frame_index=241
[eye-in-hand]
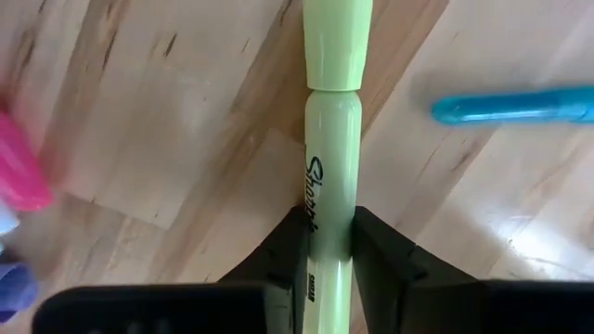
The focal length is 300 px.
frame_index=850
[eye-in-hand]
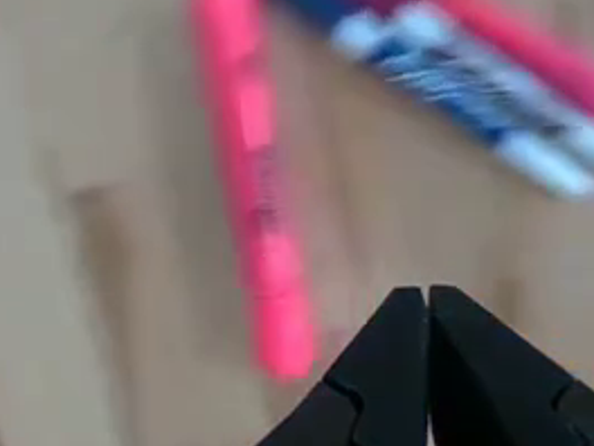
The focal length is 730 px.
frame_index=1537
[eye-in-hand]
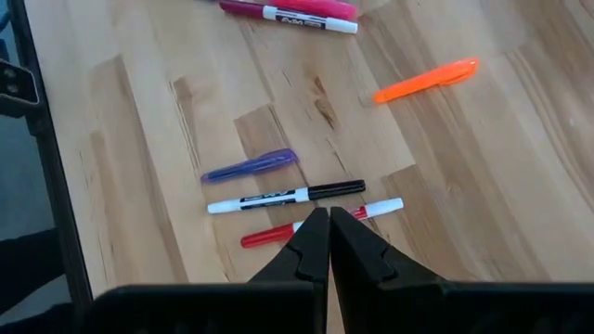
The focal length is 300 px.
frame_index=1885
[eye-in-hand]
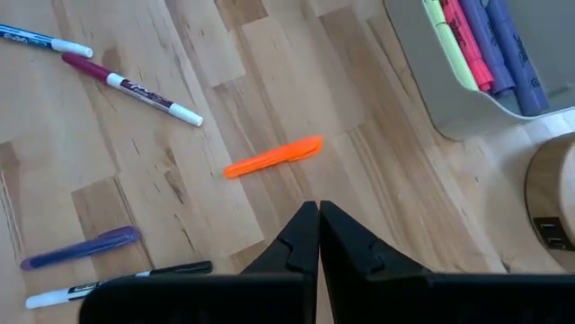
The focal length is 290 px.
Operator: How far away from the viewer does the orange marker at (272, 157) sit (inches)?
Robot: 9.8
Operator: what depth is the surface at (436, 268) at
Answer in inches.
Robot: 9.7
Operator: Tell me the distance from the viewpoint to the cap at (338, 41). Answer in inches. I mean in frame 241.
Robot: 3.1
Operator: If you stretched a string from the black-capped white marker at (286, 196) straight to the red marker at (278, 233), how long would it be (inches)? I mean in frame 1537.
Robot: 1.2
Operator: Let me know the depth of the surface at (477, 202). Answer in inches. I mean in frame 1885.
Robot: 10.2
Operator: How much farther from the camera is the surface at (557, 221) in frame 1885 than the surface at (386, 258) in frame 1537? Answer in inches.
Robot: 6.6
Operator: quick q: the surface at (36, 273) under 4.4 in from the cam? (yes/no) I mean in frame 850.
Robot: no
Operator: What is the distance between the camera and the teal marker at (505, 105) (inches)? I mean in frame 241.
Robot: 4.0
